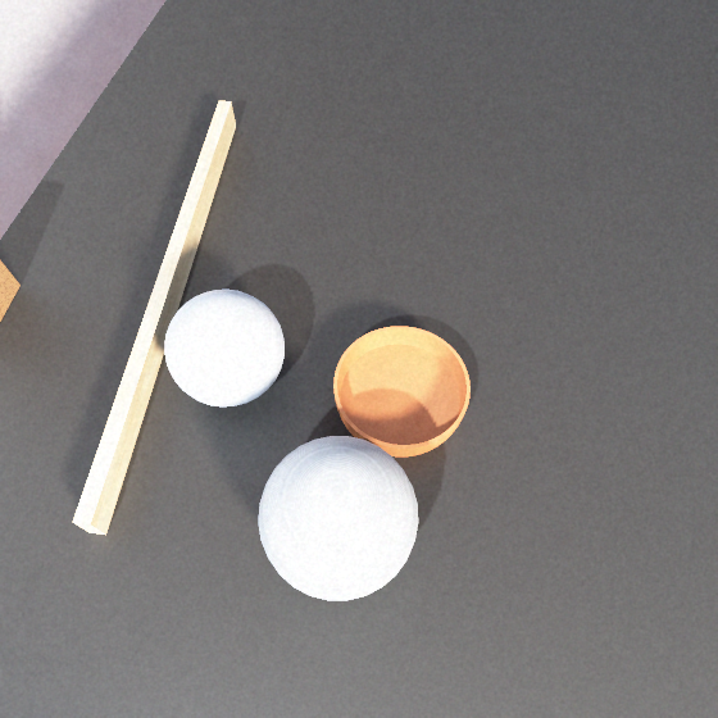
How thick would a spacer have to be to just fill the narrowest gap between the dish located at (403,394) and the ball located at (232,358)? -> 26 millimetres
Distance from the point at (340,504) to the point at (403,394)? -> 102 millimetres
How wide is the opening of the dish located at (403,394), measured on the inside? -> 64 millimetres
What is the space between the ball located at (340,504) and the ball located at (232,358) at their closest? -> 39 millimetres
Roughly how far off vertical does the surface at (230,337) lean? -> 65°
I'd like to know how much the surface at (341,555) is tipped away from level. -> 39°
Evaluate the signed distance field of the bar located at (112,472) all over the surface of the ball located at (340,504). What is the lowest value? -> 76 millimetres
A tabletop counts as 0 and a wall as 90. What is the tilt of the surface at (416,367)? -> 0°
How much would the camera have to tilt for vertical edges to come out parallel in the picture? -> 61°
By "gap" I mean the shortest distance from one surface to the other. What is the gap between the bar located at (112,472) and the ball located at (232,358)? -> 14 millimetres
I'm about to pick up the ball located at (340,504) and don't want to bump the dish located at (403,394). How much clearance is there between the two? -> 11 millimetres
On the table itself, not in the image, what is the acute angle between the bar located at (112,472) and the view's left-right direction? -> 83°
